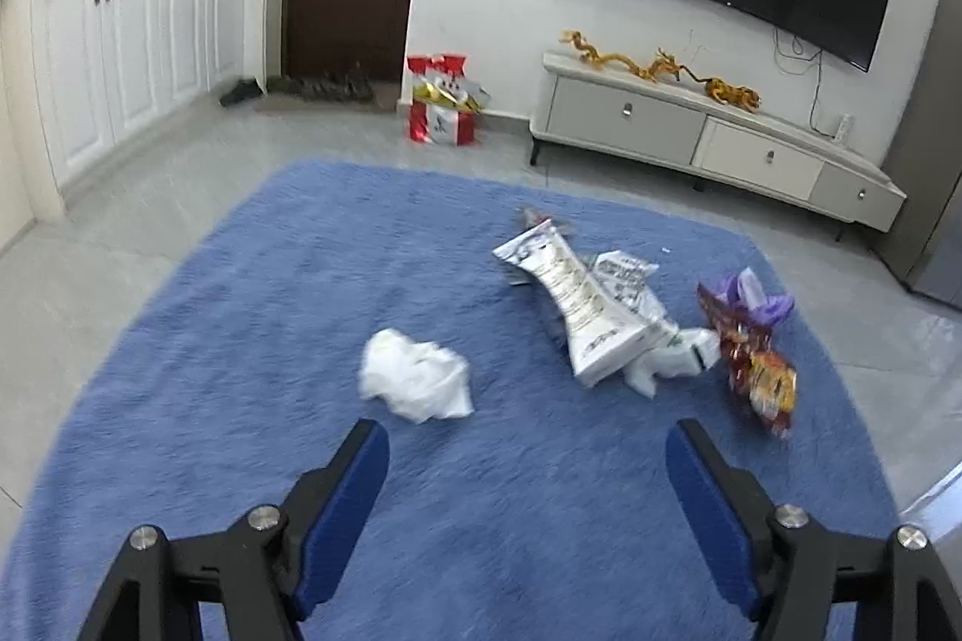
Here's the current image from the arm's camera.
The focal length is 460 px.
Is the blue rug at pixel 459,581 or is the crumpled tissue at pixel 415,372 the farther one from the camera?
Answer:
the crumpled tissue
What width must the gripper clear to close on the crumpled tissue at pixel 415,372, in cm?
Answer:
4.8 cm
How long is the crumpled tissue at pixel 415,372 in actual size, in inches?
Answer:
2.7 in
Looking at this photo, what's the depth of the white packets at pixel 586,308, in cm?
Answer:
28.9 cm
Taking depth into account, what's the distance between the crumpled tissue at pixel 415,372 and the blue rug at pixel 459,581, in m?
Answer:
0.119 m
